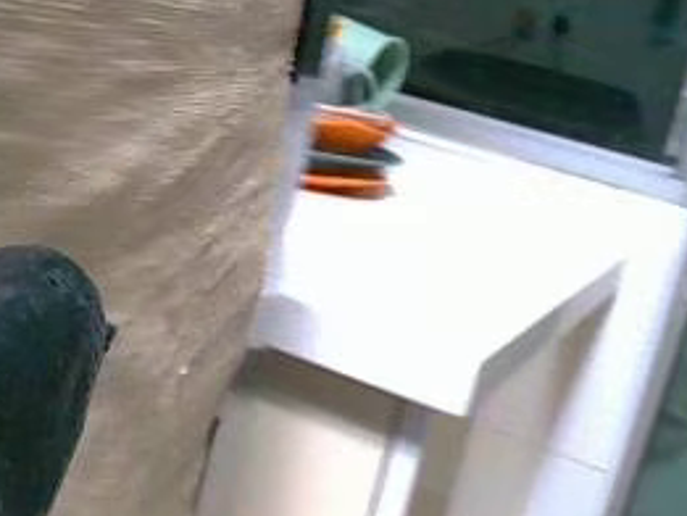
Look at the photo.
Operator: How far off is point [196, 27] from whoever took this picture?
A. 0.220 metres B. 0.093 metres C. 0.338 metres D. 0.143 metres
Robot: C
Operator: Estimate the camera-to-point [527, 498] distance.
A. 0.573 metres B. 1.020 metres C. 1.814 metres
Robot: B
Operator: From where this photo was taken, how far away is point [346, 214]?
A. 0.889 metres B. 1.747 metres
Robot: A
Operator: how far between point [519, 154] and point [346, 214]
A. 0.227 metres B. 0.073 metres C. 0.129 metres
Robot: A
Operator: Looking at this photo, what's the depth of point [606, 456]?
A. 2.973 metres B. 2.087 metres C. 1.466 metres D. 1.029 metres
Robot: D
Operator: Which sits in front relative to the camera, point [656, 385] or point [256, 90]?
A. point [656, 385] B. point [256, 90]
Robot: B
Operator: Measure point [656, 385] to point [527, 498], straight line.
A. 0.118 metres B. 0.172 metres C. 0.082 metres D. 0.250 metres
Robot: B
